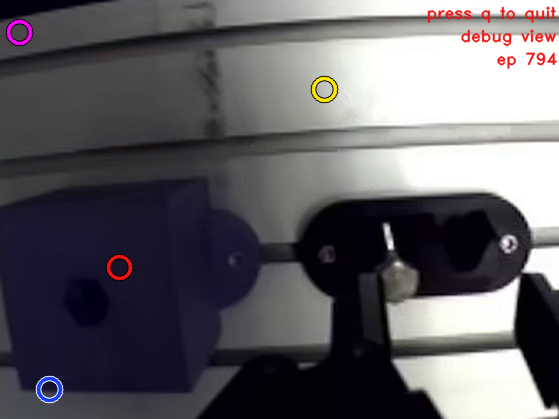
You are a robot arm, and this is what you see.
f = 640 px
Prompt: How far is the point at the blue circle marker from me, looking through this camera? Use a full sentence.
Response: The photo places the point at the blue circle marker at a depth of 9.4 in.

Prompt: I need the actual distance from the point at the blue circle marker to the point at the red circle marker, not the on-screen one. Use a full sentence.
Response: The distance of the point at the blue circle marker from the point at the red circle marker is about 2.4 in.

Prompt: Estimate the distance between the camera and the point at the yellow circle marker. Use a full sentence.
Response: Along the camera's viewing axis, the point at the yellow circle marker is 11.1 in out.

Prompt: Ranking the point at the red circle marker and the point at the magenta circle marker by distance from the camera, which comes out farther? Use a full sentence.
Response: Out of the point at the red circle marker and the point at the magenta circle marker, the one further from the camera is the point at the magenta circle marker.

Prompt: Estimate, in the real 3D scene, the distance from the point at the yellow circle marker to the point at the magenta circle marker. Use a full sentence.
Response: The point at the yellow circle marker and the point at the magenta circle marker sit about 6.0 in from each other.

